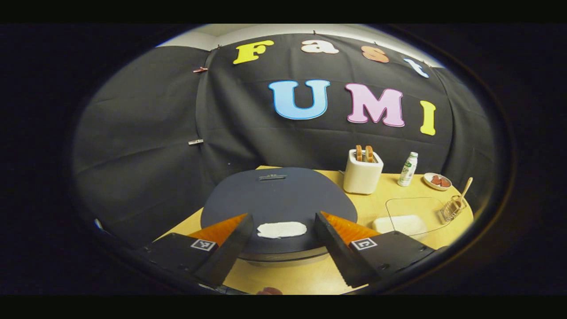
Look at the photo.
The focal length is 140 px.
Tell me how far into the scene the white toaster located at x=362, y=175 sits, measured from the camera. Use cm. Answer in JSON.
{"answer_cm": 44.2}
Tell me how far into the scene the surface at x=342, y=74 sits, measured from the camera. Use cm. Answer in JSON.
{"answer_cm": 57.0}
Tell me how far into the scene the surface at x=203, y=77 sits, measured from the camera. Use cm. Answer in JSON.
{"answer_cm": 69.2}
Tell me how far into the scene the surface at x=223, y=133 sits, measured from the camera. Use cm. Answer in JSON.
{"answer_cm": 86.2}
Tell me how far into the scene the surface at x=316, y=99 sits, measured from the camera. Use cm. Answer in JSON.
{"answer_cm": 66.6}
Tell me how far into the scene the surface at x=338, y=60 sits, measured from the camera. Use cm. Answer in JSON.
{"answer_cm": 53.7}
